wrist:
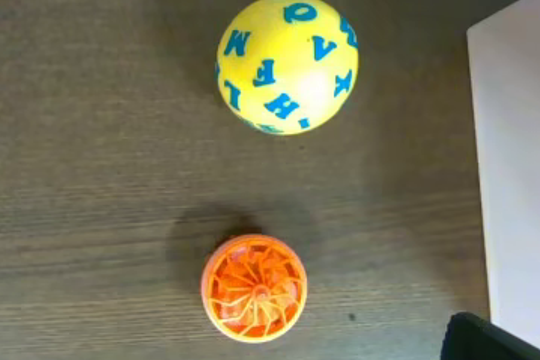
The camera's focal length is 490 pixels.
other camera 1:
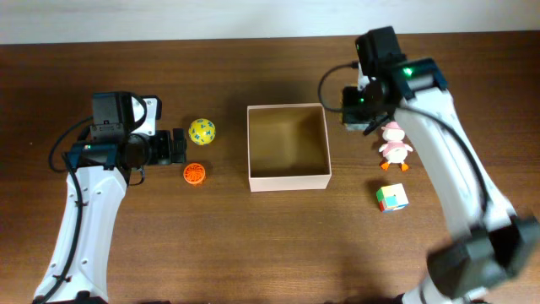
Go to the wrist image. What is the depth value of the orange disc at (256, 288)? 23.2 centimetres
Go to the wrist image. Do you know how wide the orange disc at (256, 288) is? 5.2 centimetres
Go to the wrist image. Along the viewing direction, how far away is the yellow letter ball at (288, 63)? 20.5 centimetres
